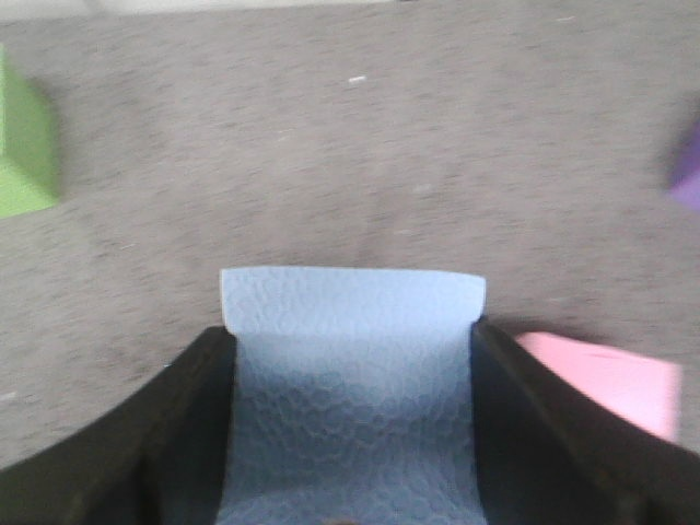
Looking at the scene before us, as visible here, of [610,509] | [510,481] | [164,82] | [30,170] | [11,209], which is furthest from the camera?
[164,82]

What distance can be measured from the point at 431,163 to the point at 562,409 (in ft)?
0.83

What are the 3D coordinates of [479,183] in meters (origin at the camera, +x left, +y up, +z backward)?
(-0.077, 0.033, -0.322)

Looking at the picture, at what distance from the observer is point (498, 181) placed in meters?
0.32

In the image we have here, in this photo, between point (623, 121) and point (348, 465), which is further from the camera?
point (623, 121)

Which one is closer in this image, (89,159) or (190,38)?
(89,159)

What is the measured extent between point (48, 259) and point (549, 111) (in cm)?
30.8

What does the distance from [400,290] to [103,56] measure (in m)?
0.30

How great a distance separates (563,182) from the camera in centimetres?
32.5

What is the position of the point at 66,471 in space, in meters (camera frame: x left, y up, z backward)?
(0.035, -0.028, -0.066)

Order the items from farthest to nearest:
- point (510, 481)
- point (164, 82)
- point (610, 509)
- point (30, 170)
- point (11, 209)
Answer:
point (164, 82) → point (11, 209) → point (30, 170) → point (510, 481) → point (610, 509)

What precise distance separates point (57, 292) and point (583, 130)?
1.053 ft

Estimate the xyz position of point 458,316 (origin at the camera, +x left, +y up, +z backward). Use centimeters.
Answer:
(-2.3, -1.7, -11.5)

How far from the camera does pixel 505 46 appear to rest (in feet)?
1.17

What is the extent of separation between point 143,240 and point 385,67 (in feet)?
0.60

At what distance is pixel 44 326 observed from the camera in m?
0.28

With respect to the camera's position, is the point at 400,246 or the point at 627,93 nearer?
the point at 400,246

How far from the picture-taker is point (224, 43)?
347 mm

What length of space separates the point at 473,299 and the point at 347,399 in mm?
34

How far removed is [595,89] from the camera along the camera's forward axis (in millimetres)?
347

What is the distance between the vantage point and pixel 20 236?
0.30 m

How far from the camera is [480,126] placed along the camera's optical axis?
0.34 m

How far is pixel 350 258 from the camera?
0.995 feet
